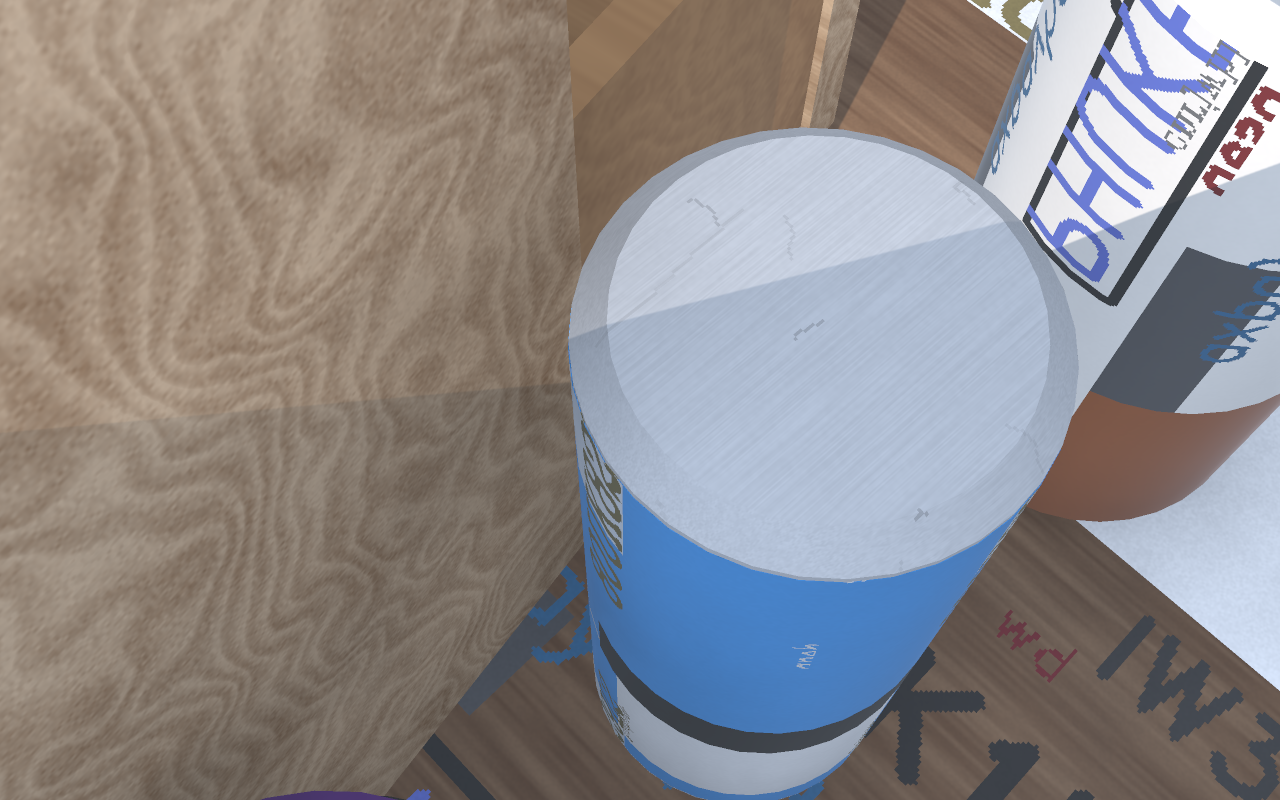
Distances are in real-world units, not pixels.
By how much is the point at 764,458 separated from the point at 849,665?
4.1 cm

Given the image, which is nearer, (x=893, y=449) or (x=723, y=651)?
(x=893, y=449)

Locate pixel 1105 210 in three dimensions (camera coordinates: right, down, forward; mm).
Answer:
(64, -26, 194)

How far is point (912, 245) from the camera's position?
147mm

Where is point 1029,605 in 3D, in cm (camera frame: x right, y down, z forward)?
(7.4, 3.9, 27.0)

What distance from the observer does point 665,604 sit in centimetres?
16.1

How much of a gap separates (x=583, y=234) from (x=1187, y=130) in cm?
9.1

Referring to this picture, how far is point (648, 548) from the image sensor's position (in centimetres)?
14.9

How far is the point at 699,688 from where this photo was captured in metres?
0.184

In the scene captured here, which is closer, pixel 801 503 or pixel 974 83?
pixel 801 503

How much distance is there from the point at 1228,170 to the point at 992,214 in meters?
0.044

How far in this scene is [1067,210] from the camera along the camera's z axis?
0.661 feet

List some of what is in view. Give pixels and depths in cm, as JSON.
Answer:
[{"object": "can", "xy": [799, 441], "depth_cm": 13.8}]

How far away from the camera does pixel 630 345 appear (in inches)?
5.59

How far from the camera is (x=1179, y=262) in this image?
7.56 inches

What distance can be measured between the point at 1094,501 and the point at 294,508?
6.44 inches

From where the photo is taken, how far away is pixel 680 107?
0.745 feet

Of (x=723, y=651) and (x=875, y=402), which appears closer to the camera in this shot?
(x=875, y=402)
